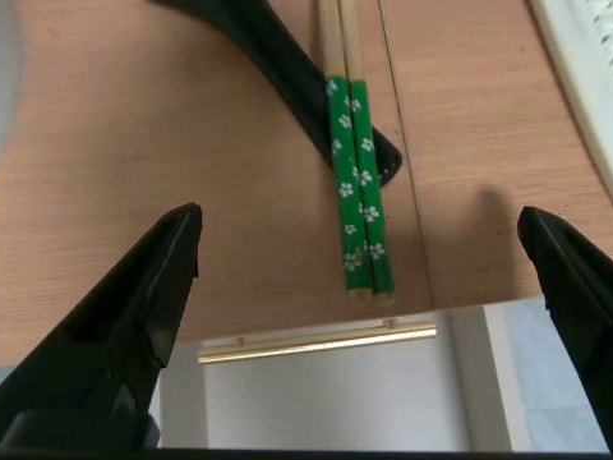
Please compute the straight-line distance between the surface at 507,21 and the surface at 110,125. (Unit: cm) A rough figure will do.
17
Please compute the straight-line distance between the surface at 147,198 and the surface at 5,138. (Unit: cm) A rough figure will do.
6
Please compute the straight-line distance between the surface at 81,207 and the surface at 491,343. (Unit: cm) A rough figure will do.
40
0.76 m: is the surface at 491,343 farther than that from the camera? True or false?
false
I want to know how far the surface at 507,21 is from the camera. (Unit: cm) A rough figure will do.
17
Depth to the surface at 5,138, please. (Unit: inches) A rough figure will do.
7
